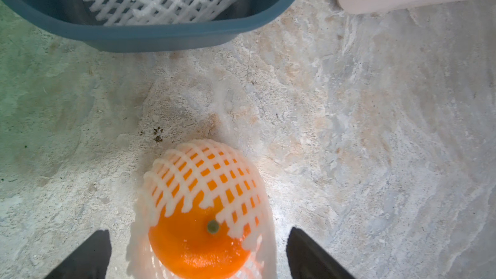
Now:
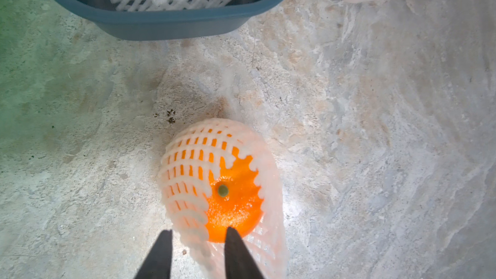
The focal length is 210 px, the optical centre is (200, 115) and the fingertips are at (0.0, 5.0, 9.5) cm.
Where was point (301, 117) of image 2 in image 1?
[298, 135]
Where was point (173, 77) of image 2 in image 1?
[161, 92]
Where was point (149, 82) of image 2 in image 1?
[134, 97]
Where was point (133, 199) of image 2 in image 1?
[115, 225]
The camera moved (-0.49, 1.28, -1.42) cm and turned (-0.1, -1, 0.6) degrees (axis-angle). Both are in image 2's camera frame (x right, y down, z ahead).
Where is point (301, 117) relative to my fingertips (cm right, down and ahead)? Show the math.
Same point in image 1: (298, 135)
Lens distortion: small, but non-square pixels can throw off triangulation
Estimated depth ≈ 19.0 cm
Right of the camera = (x - centre x) × depth / focal length = (301 - 200) × 19.0 / 210 = 9.1 cm
Down from the camera = (y - centre y) × depth / focal length = (117 - 115) × 19.0 / 210 = 0.2 cm
Offset = (right, down, depth) - fingertips = (9.1, 0.2, 19.0) - (0.0, 5.0, 9.5) = (9.1, -4.8, 9.5) cm
Between the fingers? no
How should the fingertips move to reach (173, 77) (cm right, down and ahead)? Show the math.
Same point in image 1: (161, 92)
Lens distortion: small, but non-square pixels can throw off triangulation
Estimated depth ≈ 17.3 cm
Right of the camera ≈ -2.2 cm
Down from the camera ≈ -2.9 cm
Offset = (right, down, depth) - fingertips = (-2.2, -2.9, 17.3) - (0.0, 5.0, 9.5) = (-2.2, -7.9, 7.8) cm
Between the fingers? no
